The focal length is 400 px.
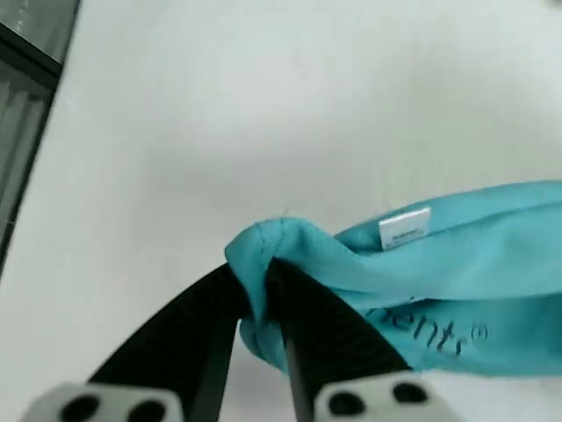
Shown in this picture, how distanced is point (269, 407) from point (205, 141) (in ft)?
0.774

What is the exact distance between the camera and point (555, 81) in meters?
0.311

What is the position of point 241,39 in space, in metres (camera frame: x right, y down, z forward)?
(-0.029, -0.160, 0.385)

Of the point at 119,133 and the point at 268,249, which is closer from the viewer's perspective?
the point at 268,249

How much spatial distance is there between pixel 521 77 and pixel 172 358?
1.133ft

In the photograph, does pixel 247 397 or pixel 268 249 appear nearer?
pixel 268 249

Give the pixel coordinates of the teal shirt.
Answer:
(421, 291)

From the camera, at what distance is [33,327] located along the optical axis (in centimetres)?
38.7

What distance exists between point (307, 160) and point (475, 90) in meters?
0.146

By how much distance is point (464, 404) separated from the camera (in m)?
0.288

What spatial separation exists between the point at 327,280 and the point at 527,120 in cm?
25.0

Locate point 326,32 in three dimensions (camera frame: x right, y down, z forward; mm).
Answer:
(50, -157, 365)

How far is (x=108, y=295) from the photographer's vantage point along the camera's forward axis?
14.75 inches

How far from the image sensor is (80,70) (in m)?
0.426

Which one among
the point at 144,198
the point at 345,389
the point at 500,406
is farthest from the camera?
the point at 144,198

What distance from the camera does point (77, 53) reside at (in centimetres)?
43.1

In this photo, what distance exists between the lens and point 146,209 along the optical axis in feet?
1.250

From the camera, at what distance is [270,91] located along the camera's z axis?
0.370m
